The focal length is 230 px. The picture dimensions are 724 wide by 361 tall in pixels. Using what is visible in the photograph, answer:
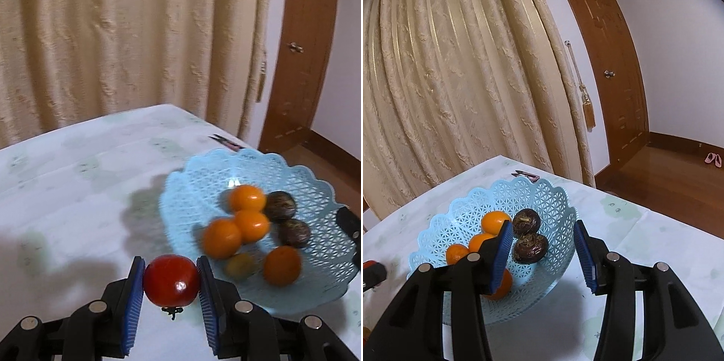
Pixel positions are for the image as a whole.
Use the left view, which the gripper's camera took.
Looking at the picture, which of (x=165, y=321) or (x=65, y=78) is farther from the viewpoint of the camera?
(x=65, y=78)

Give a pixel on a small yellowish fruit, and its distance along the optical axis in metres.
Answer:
(240, 265), 0.198 metres

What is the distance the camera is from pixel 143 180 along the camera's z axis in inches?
12.61

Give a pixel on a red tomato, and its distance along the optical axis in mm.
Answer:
(171,279), 99 mm

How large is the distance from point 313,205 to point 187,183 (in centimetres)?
16.4

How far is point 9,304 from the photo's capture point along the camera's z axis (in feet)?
0.51

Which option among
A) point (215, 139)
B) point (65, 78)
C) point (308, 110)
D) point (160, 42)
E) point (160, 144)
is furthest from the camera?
point (308, 110)

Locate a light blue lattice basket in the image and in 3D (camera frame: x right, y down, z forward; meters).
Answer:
[316, 184], at (0.174, 0.002, 0.260)

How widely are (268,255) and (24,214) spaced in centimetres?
29.6

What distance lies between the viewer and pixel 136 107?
805 millimetres

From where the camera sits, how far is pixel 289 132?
1841 millimetres

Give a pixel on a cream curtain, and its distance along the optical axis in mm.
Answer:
[83,49], 542 mm

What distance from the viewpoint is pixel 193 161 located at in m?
0.27

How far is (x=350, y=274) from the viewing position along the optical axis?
154 mm

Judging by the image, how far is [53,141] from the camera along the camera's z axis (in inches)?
15.09

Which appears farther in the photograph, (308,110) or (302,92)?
(308,110)

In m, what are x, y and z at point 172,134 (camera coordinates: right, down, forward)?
(-0.015, -0.086, 0.431)

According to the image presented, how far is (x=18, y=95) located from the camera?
1.679ft

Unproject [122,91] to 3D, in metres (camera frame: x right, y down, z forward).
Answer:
(-0.194, -0.308, 0.734)

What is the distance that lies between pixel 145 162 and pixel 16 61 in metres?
0.51

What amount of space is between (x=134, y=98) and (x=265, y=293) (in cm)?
75.4
